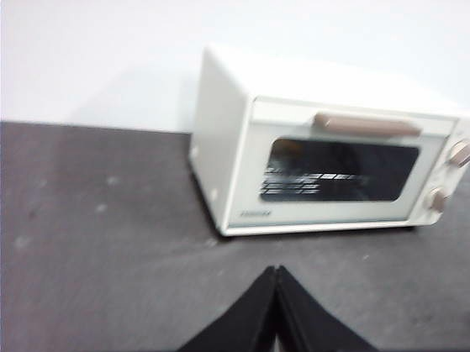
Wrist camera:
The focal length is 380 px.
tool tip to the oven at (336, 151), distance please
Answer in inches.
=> Roughly 14.2 in.
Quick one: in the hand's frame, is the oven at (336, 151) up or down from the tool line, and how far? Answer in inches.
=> 1.3 in down.
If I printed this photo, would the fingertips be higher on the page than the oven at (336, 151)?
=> No.
